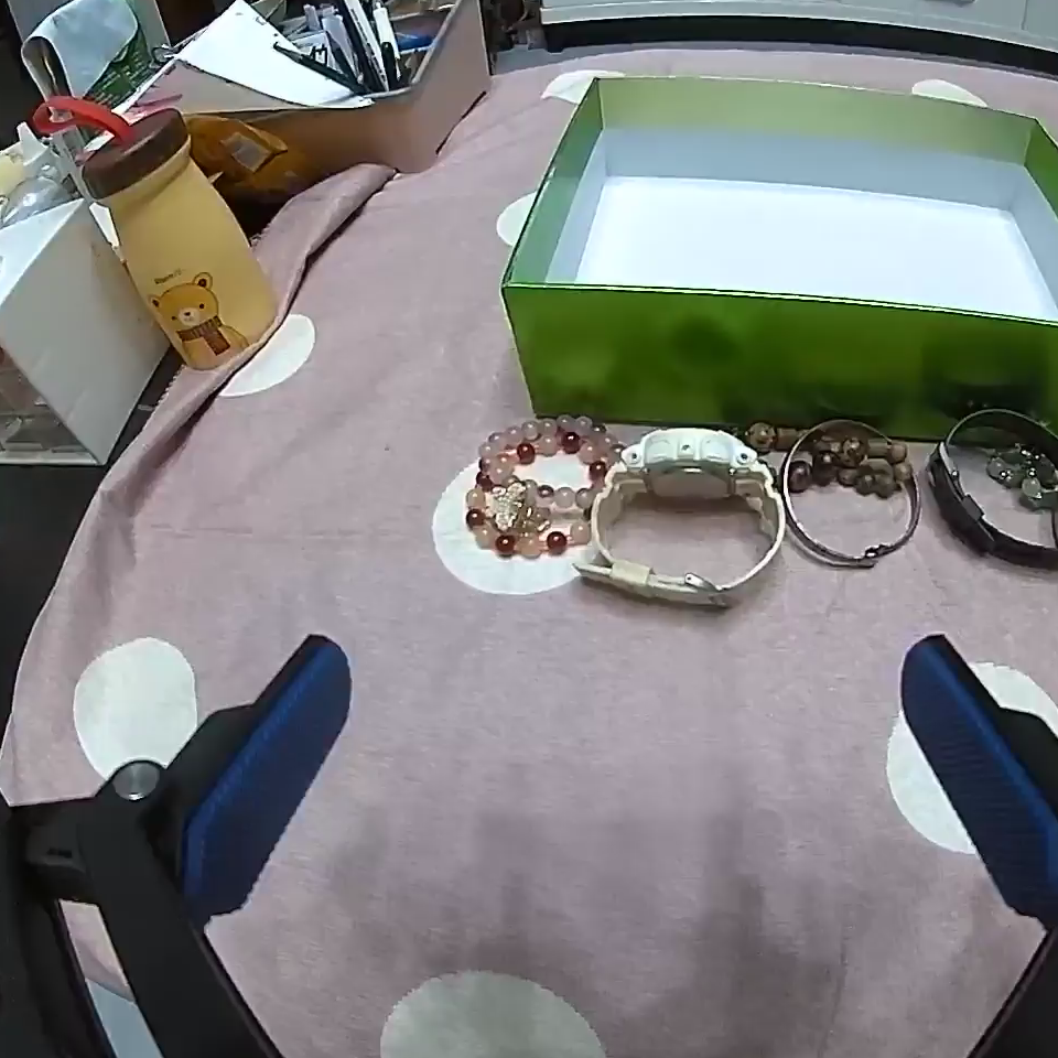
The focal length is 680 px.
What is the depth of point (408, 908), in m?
0.173
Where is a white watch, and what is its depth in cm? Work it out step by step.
Pixel: (675, 461)
Edges: (663, 600), (717, 431)
Span in pixels = √((717 - 663)² + (600 - 431)²) = 177 px
Actual span ≈ 6.1 cm
Distance = focal length · actual span / span in pixels = 680 · 6.1 / 177 = 23.4 cm
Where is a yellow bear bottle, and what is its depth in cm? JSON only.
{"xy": [191, 262], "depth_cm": 29.0}
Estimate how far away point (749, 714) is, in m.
0.210
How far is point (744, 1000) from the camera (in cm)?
15.1
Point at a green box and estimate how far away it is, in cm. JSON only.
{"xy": [705, 237], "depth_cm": 36.5}
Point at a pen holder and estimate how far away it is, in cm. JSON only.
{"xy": [405, 128], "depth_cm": 41.8}
